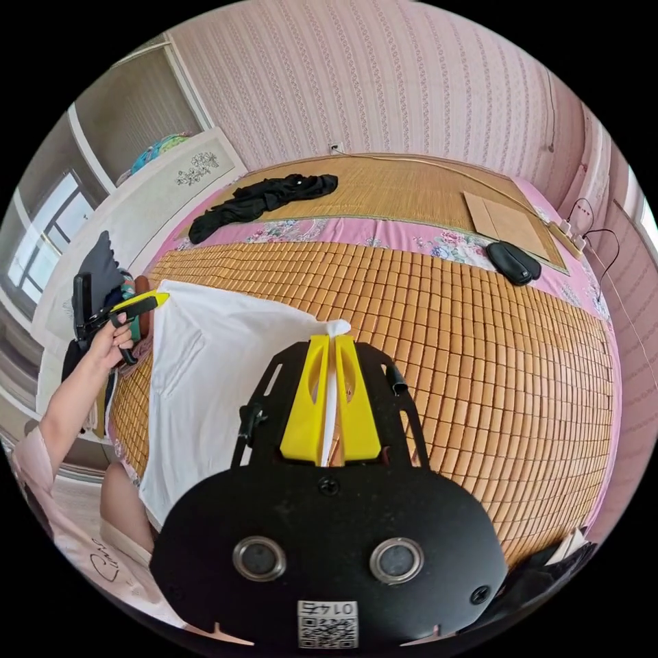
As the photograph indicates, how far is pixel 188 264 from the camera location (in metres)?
0.62

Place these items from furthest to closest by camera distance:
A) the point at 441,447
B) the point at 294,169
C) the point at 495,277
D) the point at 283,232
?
the point at 294,169, the point at 283,232, the point at 495,277, the point at 441,447

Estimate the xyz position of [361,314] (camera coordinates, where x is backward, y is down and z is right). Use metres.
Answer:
(-0.358, -0.042, 0.060)

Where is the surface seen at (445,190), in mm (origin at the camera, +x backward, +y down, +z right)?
(-530, -561, 441)

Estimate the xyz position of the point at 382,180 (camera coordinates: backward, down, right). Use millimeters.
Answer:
(-620, -641, 217)

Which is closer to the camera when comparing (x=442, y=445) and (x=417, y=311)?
(x=442, y=445)

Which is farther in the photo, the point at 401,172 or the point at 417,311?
the point at 401,172

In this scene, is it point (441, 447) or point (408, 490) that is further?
point (441, 447)

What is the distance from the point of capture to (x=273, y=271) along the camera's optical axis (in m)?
0.47

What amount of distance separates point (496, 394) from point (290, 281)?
476 millimetres

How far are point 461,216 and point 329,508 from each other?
2.342 feet

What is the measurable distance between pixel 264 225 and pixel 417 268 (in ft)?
1.78

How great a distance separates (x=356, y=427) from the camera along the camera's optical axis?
6.6 centimetres

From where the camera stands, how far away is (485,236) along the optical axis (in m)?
0.39

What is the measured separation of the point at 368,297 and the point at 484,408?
291 mm

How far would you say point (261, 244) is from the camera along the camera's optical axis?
543 millimetres

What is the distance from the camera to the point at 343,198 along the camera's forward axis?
23.24 inches

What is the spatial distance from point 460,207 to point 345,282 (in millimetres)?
516

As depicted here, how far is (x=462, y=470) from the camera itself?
0.676ft

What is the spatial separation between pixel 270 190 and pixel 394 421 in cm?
90.5

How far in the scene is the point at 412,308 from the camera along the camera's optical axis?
34.4cm

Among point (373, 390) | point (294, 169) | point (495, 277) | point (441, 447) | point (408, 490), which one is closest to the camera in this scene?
point (408, 490)

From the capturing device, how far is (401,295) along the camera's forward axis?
1.183ft
